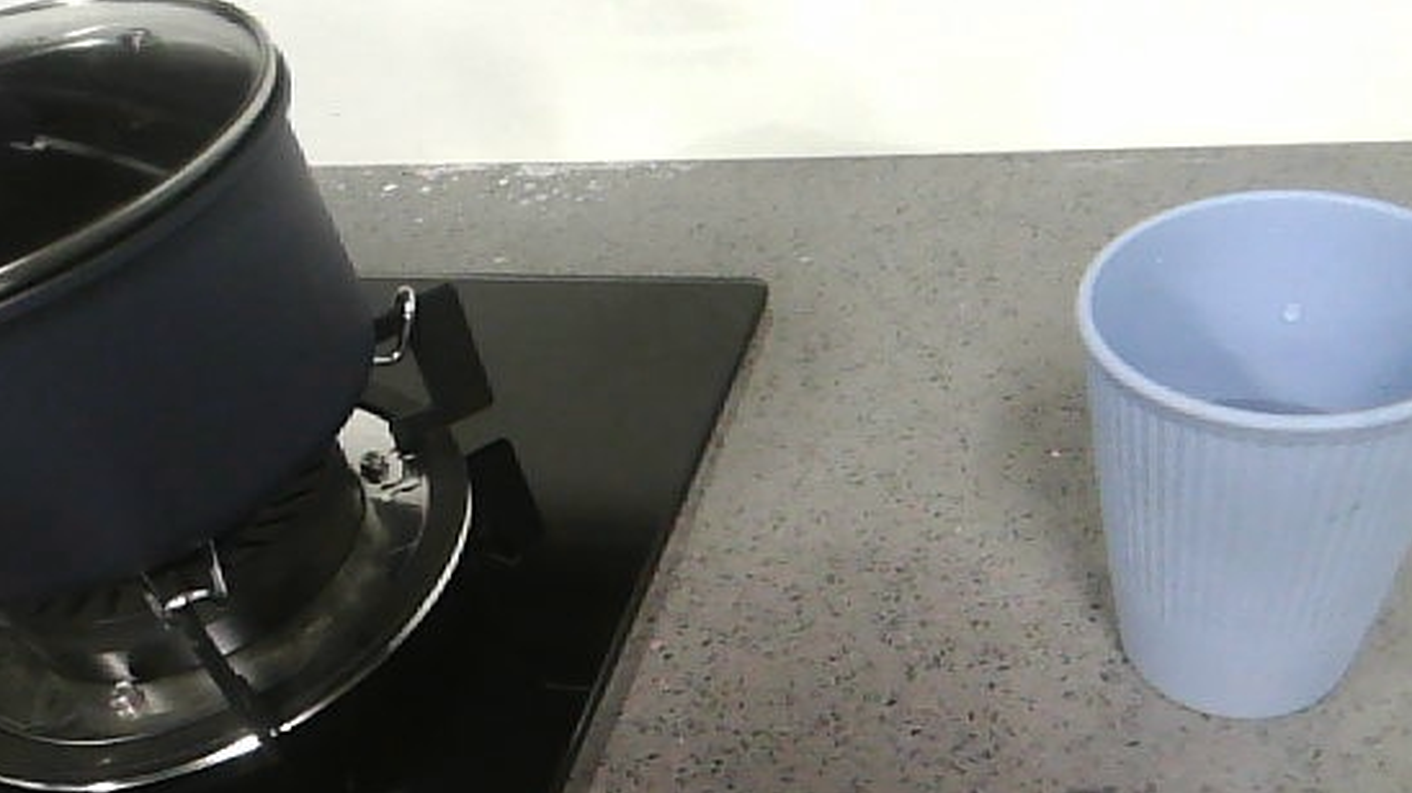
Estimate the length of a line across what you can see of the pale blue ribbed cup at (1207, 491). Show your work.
Actual size ≈ 11.6 cm
Endpoints: (1127, 652), (1354, 199)
Size in pixels = √((1354 − 1127)² + (652 − 199)²) = 507 px
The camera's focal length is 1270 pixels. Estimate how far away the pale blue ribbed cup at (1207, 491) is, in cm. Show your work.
Depth = focal length × actual size / size in pixels = 1270 × 11.6 / 507 = 29.1 cm
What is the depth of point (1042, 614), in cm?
35.0
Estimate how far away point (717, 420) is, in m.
0.429
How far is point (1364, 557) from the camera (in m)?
0.260
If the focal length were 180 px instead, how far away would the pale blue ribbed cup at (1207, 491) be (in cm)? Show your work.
Depth = focal length × actual size / size in pixels = 180 × 11.6 / 507 = 4.1 cm
